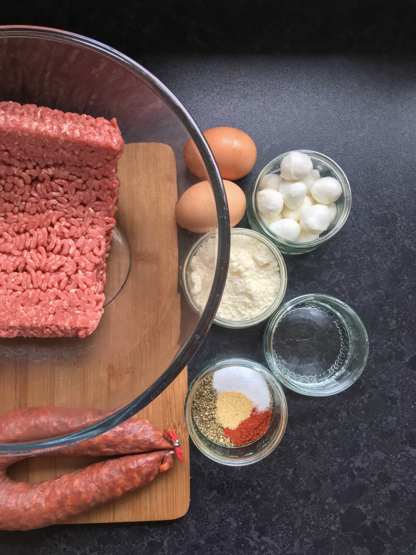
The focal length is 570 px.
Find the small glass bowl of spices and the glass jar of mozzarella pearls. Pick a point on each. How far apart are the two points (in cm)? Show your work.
Small glass bowl of spices: at (235, 412), depth ≈ 45.6 cm
Glass jar of mozzarella pearls: at (299, 200), depth ≈ 44.3 cm
Difference across the image ≈ 17.3 cm
Depth difference = 45.6 - 44.3 = 1.3 cm
Total distance = √(difference across the image² + depth difference²) = √(17.3² + 1.3²) = 17.3 cm
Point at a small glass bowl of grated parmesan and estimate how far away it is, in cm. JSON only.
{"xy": [242, 277], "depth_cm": 43.8}
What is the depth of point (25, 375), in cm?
38.7
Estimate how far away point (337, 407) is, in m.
0.468
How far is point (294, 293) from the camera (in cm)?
46.9
